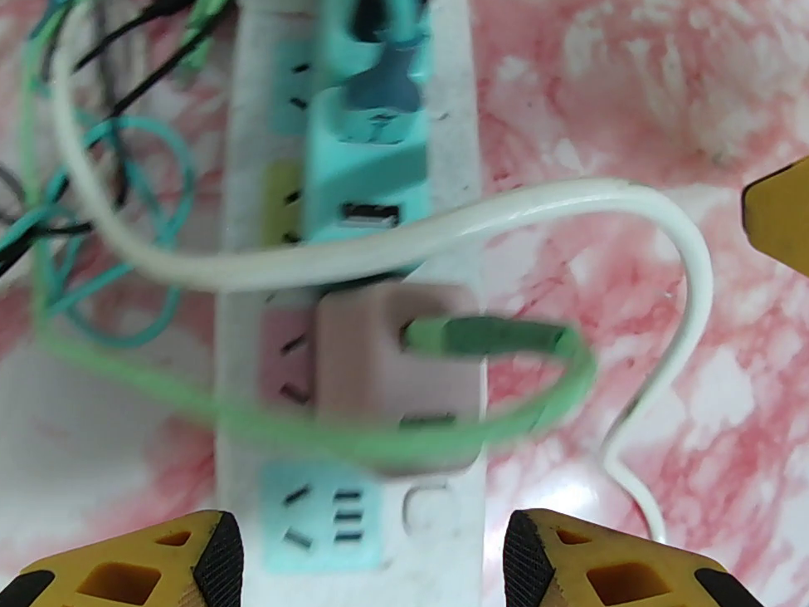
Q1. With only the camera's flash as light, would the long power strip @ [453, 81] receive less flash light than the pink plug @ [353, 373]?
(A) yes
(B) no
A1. A

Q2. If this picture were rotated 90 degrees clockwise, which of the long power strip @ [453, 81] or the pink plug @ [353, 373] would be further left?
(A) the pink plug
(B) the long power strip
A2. A

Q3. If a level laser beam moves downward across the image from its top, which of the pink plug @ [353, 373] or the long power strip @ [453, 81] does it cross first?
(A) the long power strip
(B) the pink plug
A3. A

